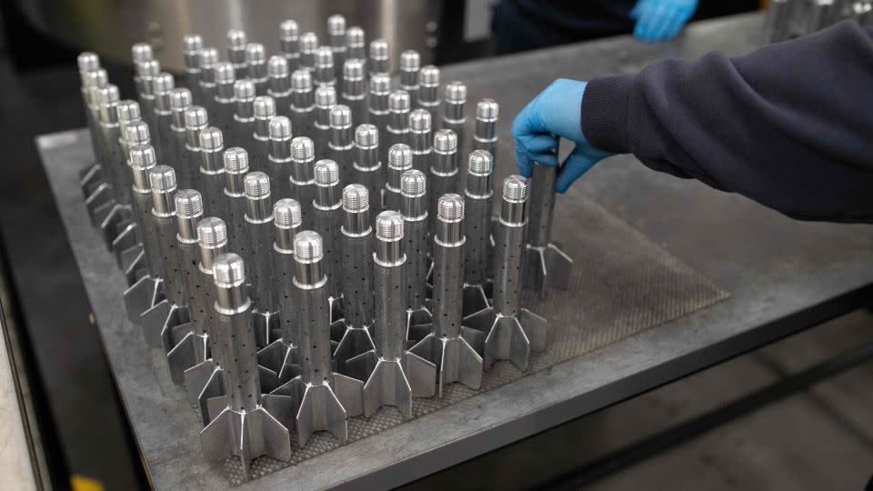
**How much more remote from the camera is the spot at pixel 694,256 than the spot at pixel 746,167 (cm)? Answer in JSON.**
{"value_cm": 25.1}

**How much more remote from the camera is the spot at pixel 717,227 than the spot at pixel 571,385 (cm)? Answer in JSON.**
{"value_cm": 23.1}

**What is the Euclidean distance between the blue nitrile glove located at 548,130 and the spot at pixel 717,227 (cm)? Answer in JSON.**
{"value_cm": 26.9}

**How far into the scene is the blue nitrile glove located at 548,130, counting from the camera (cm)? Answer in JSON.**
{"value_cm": 111.8}

